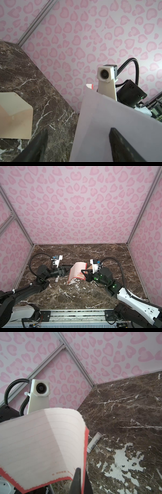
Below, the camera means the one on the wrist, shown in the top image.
[request] How far do the arm's fingertips sit from the envelope at [1, 119]?
A: 175 millimeters
B: 56 millimeters
C: 99 millimeters
D: 311 millimeters
[reply] D
